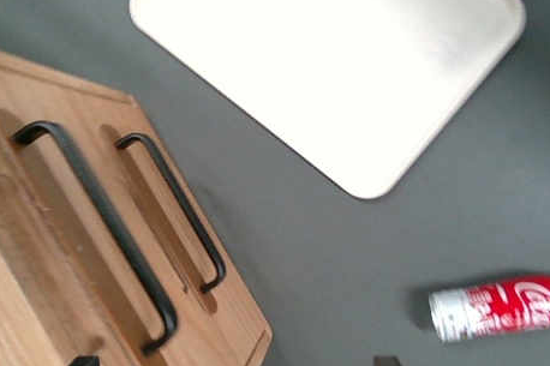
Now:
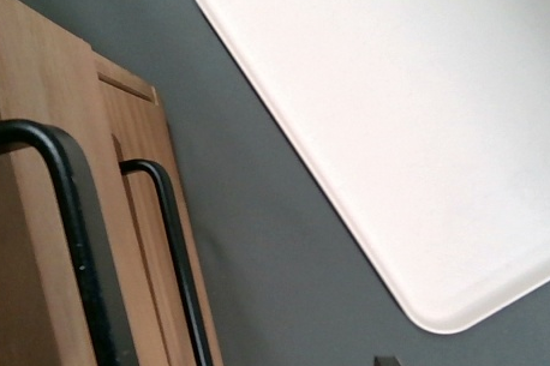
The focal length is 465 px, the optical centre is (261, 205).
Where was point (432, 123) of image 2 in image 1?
[322, 55]
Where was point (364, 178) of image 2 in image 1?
[289, 109]
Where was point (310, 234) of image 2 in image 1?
[266, 160]
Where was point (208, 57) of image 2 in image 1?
[159, 63]
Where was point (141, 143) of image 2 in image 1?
[131, 131]
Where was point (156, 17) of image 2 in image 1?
[116, 47]
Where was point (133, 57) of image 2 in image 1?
[109, 80]
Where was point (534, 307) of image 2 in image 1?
[433, 158]
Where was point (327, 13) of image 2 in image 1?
[228, 6]
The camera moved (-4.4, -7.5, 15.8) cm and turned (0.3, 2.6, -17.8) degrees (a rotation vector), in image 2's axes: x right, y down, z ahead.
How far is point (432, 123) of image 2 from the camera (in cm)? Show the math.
In image 1: (322, 55)
Lens distortion: small
Without the rotation = (322, 55) rotated by (-0.3, -2.6, 17.8) degrees = (343, 81)
Shift in x = 343 - 432 = -89 px
Pixels from centre = 343 - 261 = 82 px
Depth = (focal length * move right - pixels from centre * move ahead) / shift = (465 * (-4.4) - 82 * 15.8) / (-89) = (-2046 - 1295.6) / (-89) = -3341.6 / (-89) = 37.5 cm
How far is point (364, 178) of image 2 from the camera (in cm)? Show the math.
In image 1: (289, 109)
Lens distortion: small
Without the rotation = (289, 109) rotated by (-0.3, -2.6, 17.8) degrees = (296, 122)
Shift in x = 296 - 364 = -68 px
Pixels from centre = 296 - 261 = 35 px
Depth = (focal length * move right - pixels from centre * move ahead) / shift = (465 * (-4.4) - 35 * 15.8) / (-68) = (-2046 - 553) / (-68) = -2599 / (-68) = 38.2 cm
